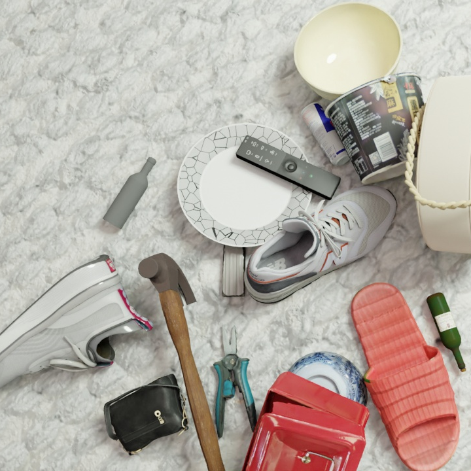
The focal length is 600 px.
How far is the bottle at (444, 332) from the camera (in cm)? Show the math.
Edges: (433, 293), (463, 371)
Physical size parallel to the image plane ≈ 10.9 cm
Size in the image = sqrt((463 - 433)^2 + (371 - 293)^2) = 84 px
Distance = focal length * physical size / size in the image = 600 * 10.9 / 84 = 77.9 cm
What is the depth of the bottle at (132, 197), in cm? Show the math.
Edges: (153, 158), (111, 224)
Physical size parallel to the image plane ≈ 11.5 cm
Size in the image = sqrt((153 - 111)^2 + (224 - 158)^2) = 78 px
Distance = focal length * physical size / size in the image = 600 * 11.5 / 78 = 88.5 cm
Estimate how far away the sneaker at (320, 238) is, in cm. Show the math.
Edges: (244, 280), (395, 200)
Physical size parallel to the image plane ≈ 22.1 cm
Size in the image = sqrt((395 - 244)^2 + (280 - 200)^2) = 171 px
Distance = focal length * physical size / size in the image = 600 * 22.1 / 171 = 77.5 cm
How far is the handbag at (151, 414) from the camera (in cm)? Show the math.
Edges: (107, 433), (182, 397)
Physical size parallel to the image plane ≈ 10.8 cm
Size in the image = sqrt((182 - 107)^2 + (433 - 397)^2) = 83 px
Distance = focal length * physical size / size in the image = 600 * 10.8 / 83 = 78.1 cm
